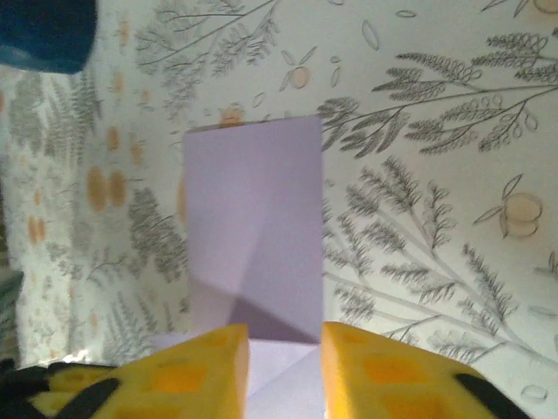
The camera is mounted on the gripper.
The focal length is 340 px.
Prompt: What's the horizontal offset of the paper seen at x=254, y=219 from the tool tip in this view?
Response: 1.5 cm to the left

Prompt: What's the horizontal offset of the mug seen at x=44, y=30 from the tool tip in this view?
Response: 17.3 cm to the left

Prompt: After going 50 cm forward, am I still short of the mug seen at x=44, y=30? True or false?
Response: false

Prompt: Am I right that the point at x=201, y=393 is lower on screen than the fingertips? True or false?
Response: true

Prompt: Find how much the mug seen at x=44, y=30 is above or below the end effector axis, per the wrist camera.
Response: 8.6 cm up

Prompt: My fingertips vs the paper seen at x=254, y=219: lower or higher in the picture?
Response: lower

